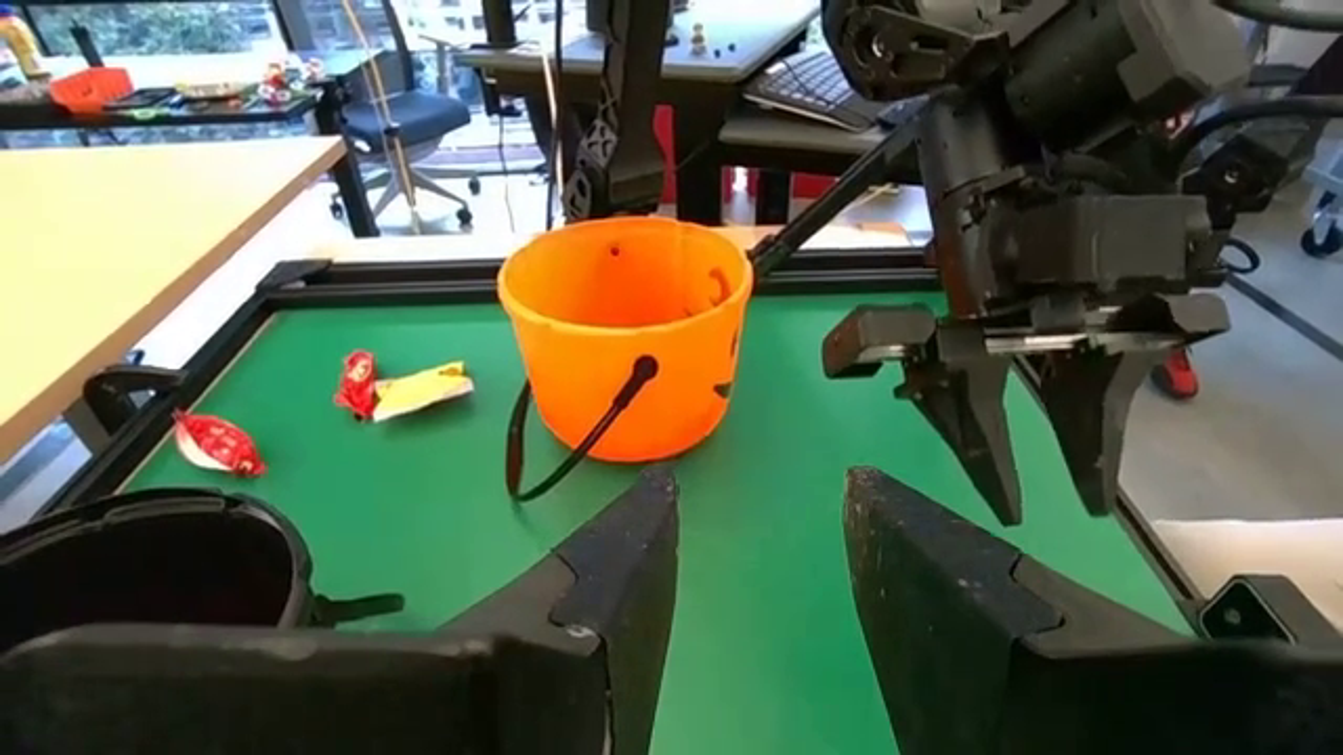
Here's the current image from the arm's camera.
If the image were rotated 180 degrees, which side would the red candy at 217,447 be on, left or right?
right
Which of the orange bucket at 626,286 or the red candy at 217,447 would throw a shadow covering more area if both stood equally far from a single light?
the orange bucket
